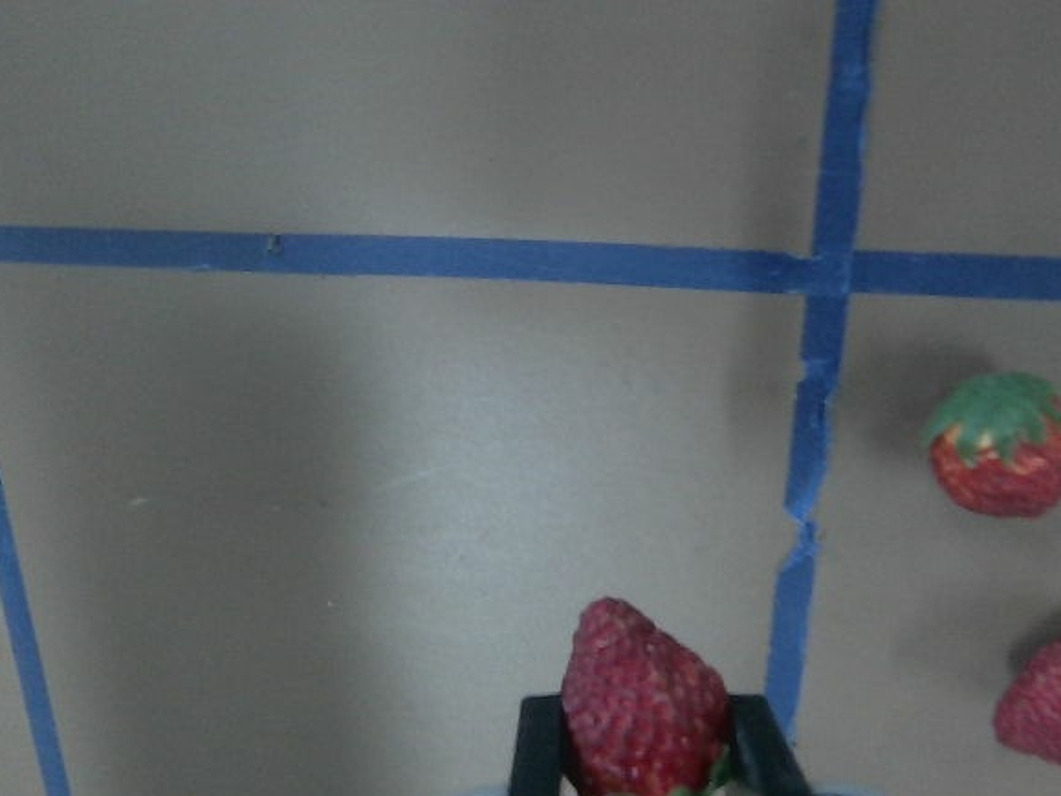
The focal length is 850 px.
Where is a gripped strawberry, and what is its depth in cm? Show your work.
Location: (647, 716)
Endpoints: (566, 720), (727, 708)
Size in pixels = sqrt((727 - 566)^2 + (720 - 708)^2) = 161 px
Actual size: about 2.7 cm
Depth = focal length * actual size / size in pixels = 850 * 2.7 / 161 = 14.3 cm
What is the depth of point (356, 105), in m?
0.201
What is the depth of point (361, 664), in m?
0.253
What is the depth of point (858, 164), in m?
0.188
